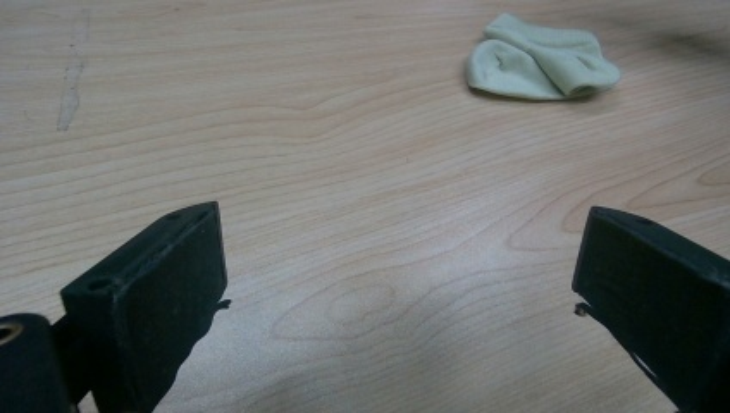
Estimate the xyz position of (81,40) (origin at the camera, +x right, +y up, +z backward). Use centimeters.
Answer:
(-19.0, 11.2, -24.9)

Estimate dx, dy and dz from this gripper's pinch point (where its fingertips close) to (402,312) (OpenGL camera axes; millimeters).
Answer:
(3, -30, -18)

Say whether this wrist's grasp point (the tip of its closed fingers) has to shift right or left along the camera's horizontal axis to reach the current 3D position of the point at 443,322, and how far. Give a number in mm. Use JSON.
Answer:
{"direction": "right", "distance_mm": 18}

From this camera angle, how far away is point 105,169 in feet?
0.558

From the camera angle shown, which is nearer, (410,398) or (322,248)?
(410,398)

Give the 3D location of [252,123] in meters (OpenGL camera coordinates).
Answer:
(-0.060, 0.045, -0.199)

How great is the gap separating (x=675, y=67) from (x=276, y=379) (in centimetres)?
33.3

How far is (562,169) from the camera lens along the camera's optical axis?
0.187 m

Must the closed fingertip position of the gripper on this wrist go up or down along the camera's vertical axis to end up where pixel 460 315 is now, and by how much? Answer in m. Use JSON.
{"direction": "down", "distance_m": 0.031}

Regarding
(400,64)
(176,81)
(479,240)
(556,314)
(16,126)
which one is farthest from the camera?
(400,64)

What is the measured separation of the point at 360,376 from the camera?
0.117m

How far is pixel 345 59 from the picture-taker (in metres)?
0.250

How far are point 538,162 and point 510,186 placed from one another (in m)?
0.027

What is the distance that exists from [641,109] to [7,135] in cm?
35.0

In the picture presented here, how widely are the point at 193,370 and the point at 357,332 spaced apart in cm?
5.2

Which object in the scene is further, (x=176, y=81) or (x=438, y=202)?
(x=176, y=81)

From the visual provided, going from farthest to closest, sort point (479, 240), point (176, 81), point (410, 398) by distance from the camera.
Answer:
point (176, 81) → point (479, 240) → point (410, 398)

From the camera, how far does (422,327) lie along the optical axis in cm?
12.8

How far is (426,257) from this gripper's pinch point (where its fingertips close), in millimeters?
39

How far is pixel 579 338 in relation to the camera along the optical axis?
0.129 m

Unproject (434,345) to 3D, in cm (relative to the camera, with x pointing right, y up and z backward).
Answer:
(2.3, -4.6, -12.5)

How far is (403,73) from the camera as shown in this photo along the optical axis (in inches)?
9.50

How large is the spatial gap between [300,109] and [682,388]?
0.191 metres

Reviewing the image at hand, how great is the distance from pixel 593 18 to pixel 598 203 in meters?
0.238

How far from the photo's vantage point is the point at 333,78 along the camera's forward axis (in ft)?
0.763

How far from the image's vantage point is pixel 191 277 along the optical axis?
77 mm

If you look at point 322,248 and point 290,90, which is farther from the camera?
point 290,90
